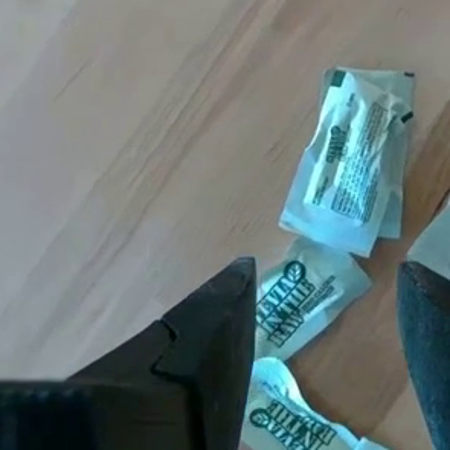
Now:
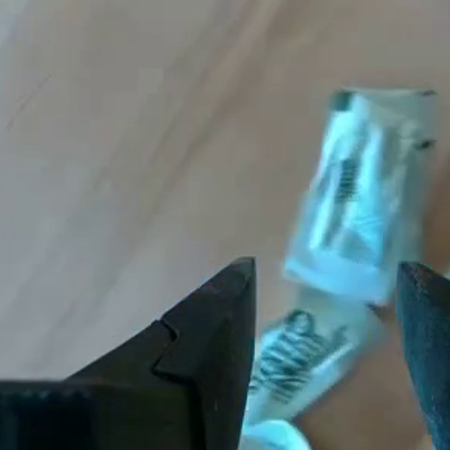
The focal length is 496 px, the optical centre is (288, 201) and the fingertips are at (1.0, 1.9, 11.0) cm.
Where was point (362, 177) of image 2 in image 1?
[350, 141]
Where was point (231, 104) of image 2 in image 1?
[241, 82]
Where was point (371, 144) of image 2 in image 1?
[359, 113]
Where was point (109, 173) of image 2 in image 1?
[128, 149]
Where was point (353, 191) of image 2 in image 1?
[342, 153]
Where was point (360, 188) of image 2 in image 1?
[348, 150]
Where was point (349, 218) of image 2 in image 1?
[338, 176]
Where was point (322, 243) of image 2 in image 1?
[314, 198]
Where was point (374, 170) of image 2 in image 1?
[361, 136]
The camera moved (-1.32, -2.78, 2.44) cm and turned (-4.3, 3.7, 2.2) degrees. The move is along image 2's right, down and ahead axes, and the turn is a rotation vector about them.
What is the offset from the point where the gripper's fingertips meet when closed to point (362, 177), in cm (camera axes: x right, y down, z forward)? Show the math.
Same point in image 1: (350, 141)
Lens distortion: small
Corrected for the turn = (350, 141) rotated by (4.3, -3.7, -2.2) degrees = (315, 102)
Parallax in y = 102 − 177 = -75 px
Pixels from centre = 102 − 201 = -99 px
Depth = (focal length × move down − pixels from centre × move ahead) / parallax = (496 × (-2.78) − (-99) × 2.44) / (-75) = (-1378.88 − (-241.56)) / (-75) = -1137.32 / (-75) = 15.2 cm
Right of the camera = (x − centre x) × depth / focal length = (362 − 288) × 15.2 / 496 = 2.3 cm
Down from the camera = (y − centre y) × depth / focal length = (177 − 201) × 15.2 / 496 = -0.7 cm
From the fingertips = (right, down, depth) − fingertips = (2.3, -0.7, 15.2) − (1.0, 1.9, 11.0) = (1.3, -2.6, 4.2) cm
Between the fingers? no
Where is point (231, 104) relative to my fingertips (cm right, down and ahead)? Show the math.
Same point in image 1: (241, 82)
Lens distortion: small
Corrected for the turn = (241, 82) rotated by (4.3, -3.7, -2.2) degrees = (202, 43)
Parallax in y = 43 − 104 = -61 px
Pixels from centre = 43 − 201 = -158 px
Depth = (focal length × move down − pixels from centre × move ahead) / parallax = (496 × (-2.78) − (-158) × 2.44) / (-61) = (-1378.88 − (-385.52)) / (-61) = -993.36 / (-61) = 16.3 cm
Right of the camera = (x − centre x) × depth / focal length = (231 − 288) × 16.3 / 496 = -1.9 cm
Down from the camera = (y − centre y) × depth / focal length = (104 − 201) × 16.3 / 496 = -3.2 cm
From the fingertips = (right, down, depth) − fingertips = (-1.9, -3.2, 16.3) − (1.0, 1.9, 11.0) = (-2.9, -5.1, 5.3) cm
Between the fingers? no
